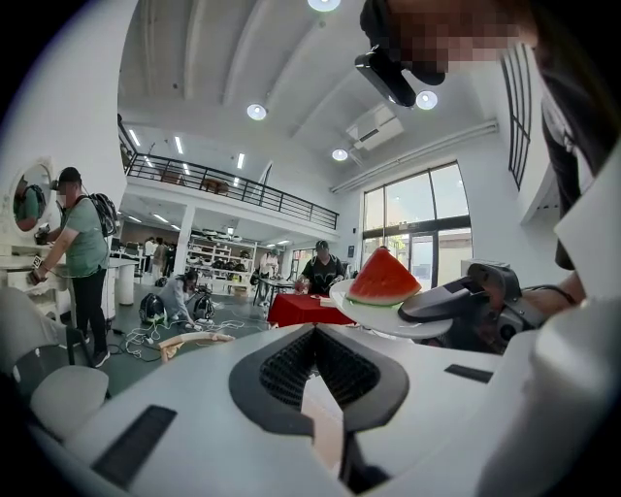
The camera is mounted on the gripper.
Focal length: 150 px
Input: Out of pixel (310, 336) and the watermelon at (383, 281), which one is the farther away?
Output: watermelon at (383, 281)
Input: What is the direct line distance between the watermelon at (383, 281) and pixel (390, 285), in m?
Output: 0.010
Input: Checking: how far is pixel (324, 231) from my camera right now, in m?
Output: 5.631
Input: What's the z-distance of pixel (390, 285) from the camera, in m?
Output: 0.156
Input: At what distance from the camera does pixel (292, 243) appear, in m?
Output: 6.516
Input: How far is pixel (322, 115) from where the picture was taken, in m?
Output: 3.619
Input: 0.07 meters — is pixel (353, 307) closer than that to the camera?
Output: No.
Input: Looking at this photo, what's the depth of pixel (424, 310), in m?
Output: 0.117
